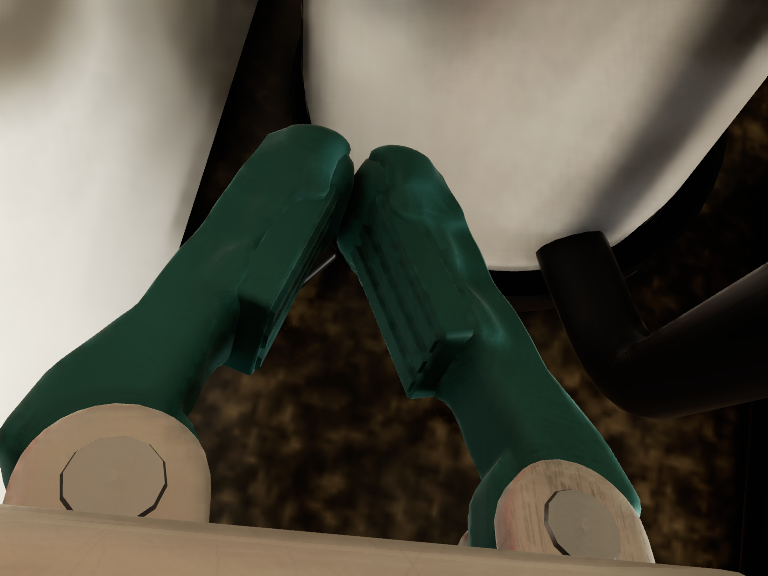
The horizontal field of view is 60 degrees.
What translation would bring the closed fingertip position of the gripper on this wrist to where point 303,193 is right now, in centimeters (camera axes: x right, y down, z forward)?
(-0.5, 0.5, -2.0)

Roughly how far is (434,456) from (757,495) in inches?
4.96

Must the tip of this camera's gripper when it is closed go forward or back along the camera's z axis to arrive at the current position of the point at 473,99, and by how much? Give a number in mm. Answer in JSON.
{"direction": "forward", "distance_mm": 33}

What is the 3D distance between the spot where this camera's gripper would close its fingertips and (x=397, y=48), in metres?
0.050

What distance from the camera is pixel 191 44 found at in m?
0.210

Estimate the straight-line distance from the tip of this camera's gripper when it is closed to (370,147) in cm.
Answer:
8.5

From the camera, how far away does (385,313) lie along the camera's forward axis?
0.349ft

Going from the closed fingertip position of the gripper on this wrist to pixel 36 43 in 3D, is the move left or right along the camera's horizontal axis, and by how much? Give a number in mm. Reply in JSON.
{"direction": "left", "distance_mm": 57}

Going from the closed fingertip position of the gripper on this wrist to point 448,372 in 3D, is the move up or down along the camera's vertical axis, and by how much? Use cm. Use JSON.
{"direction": "down", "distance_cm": 3.2}

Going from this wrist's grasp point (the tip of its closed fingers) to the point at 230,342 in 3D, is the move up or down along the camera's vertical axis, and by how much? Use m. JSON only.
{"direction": "down", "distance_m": 0.027}

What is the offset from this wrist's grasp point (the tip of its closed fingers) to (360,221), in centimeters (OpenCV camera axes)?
(0.3, 0.8, -0.9)

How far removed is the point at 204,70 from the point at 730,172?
0.240 m

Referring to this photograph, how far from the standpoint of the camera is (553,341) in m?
0.281

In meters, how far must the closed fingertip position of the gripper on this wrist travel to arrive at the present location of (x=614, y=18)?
0.058

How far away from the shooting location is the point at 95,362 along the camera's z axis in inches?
2.85

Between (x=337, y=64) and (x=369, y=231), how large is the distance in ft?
0.301

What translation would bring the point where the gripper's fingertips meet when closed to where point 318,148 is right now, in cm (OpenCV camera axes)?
(-0.3, -0.3, -1.7)

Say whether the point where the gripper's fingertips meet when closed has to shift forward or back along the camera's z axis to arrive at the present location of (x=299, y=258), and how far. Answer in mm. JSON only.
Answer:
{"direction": "back", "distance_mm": 27}

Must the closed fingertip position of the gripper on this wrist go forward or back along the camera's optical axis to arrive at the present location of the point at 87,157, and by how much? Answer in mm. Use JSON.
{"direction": "forward", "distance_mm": 34}

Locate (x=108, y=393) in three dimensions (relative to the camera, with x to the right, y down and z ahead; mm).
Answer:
(-29, 11, 70)
